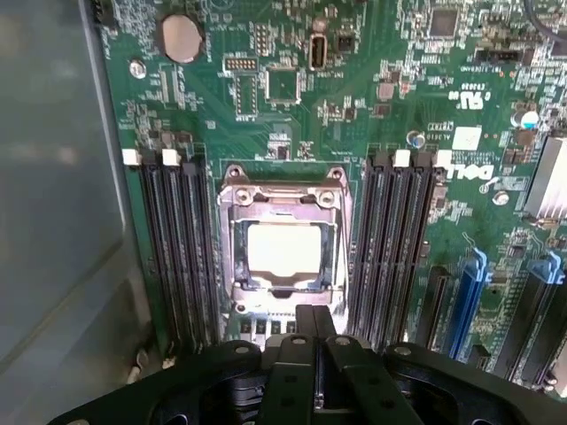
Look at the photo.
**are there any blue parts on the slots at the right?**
yes, there are

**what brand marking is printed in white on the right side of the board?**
a dell logo

**Compute the depth of the cpu cover @ <332, 257> in camera coordinates. No need to be exact.**
The camera is 21 centimeters from the cpu cover @ <332, 257>.

**If you measured from the camera, would the spot at <271, 393> or the spot at <178, 79> be closer?**
The spot at <271, 393> sits closer.

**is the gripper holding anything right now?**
no, it doesn't look like it's holding anything.

